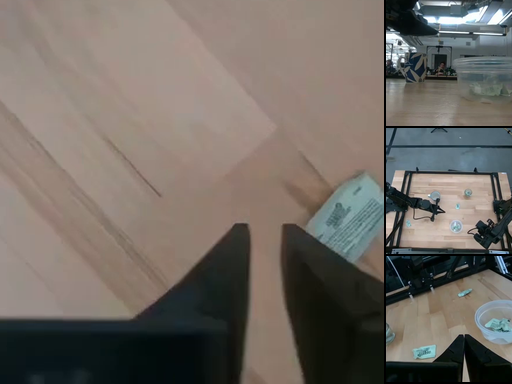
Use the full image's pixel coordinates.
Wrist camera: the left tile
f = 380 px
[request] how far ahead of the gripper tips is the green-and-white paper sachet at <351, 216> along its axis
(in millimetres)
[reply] 78 millimetres
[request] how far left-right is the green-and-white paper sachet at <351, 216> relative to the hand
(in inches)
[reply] Right: 2.0 inches
